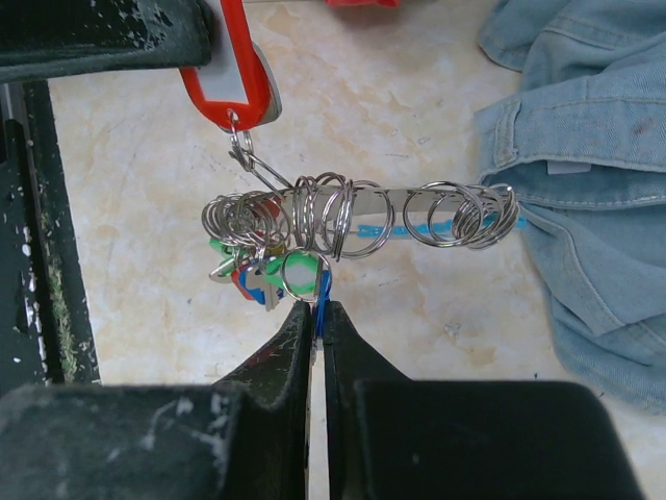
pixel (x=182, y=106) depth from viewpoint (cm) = 37.9
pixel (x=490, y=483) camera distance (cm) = 3.0
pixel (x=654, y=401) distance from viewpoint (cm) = 24.1
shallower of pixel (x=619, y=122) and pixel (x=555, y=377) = pixel (x=619, y=122)
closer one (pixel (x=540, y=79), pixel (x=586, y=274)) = pixel (x=586, y=274)
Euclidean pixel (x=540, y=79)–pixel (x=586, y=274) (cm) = 16.4
